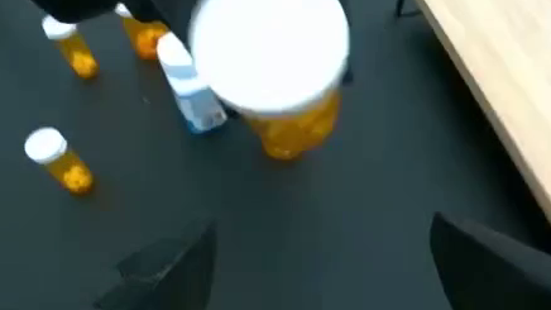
(1) If a torch held at the camera lights two identical objects, which ends up lit more weakly, the white cap located at <269, 33> or the white-capped orange bottle located at <70, 41>?
Solution: the white-capped orange bottle
(2) Which way should the wrist camera pan, left or right, to bring the white-capped orange bottle located at <70, 41> to the middle of the image?
Solution: left
(3) If I poke the right side of the white cap located at <269, 33>, as seen in the image, does it move closer to the white-capped orange bottle located at <70, 41>?
Solution: yes
